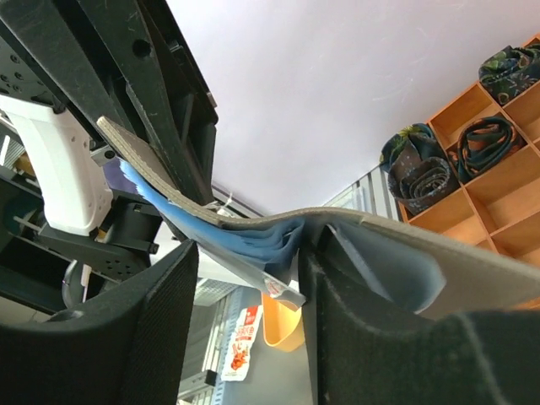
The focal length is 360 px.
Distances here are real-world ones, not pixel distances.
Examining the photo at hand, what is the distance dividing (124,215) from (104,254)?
0.170 feet

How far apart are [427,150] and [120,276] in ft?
1.459

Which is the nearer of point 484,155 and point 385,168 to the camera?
point 484,155

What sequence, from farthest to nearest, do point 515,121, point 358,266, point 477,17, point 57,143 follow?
point 477,17 → point 515,121 → point 57,143 → point 358,266

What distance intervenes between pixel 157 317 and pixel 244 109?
2.005 ft

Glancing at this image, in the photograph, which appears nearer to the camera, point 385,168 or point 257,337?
point 385,168

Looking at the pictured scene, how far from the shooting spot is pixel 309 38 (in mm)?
560

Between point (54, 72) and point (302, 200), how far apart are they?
2.218 ft

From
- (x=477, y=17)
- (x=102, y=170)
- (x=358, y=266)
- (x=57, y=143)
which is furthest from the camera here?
(x=477, y=17)

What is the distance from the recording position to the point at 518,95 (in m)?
0.456

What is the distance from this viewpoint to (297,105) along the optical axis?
0.643 m

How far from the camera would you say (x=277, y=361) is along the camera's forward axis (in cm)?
64.8

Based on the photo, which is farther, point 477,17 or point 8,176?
point 8,176

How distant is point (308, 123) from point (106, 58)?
531 millimetres

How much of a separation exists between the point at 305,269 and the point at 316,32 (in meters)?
0.518

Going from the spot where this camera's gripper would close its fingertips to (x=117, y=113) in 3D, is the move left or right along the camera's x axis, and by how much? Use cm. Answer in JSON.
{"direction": "left", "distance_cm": 5.8}

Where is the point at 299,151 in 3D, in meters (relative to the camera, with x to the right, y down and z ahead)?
(0.058, -0.100, 0.712)

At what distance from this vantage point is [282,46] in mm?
573

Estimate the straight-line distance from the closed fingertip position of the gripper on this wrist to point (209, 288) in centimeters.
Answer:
82.8

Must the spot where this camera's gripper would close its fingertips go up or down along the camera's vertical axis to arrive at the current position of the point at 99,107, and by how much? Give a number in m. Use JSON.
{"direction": "up", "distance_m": 0.060}

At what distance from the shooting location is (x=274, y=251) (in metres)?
0.138

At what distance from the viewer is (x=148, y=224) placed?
0.436 metres

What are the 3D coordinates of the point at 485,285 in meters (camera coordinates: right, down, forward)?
(0.068, 0.026, 0.115)

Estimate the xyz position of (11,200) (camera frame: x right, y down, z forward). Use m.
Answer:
(-2.927, -0.024, 4.018)

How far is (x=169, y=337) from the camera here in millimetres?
96

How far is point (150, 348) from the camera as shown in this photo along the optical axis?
80 mm

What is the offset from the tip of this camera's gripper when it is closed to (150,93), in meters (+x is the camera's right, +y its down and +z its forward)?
(-0.043, -0.066, 0.006)
